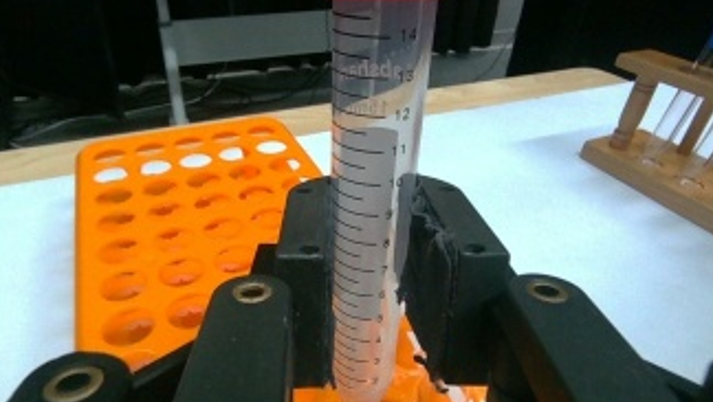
1. Quick one: depth of the spot at pixel <626, 115>? Use a full sentence.
The spot at pixel <626, 115> lies at roughly 37.0 centimetres from the camera.
2. Taking depth into account, what's the distance between the spot at pixel <31, 102> and the spot at pixel <681, 255>? Use a full sentence.
distance from the spot at pixel <31, 102> to the spot at pixel <681, 255> is roughly 213.9 centimetres
3. When you look at this picture and think about how far things are from the camera, which would you say is nearer, the spot at pixel <452, 280> or the spot at pixel <529, 38>? Use a full sentence.
Checking the spot at pixel <452, 280> against the spot at pixel <529, 38>, the one with less depth is the spot at pixel <452, 280>.
4. Of the spot at pixel <31, 102> and the spot at pixel <496, 308>, which one is farther from the camera? Use a full sentence.
Comparing the spot at pixel <496, 308> with the spot at pixel <31, 102>, the object at greater depth is the spot at pixel <31, 102>.
5. What is the distance between the camera and the spot at pixel <681, 255>? Use a full sentence.
The spot at pixel <681, 255> has a depth from the camera of 30.3 centimetres.
6. What is the distance between the camera and the spot at pixel <146, 113>? Use a full sentence.
The spot at pixel <146, 113> appears at a camera distance of 181.4 centimetres.
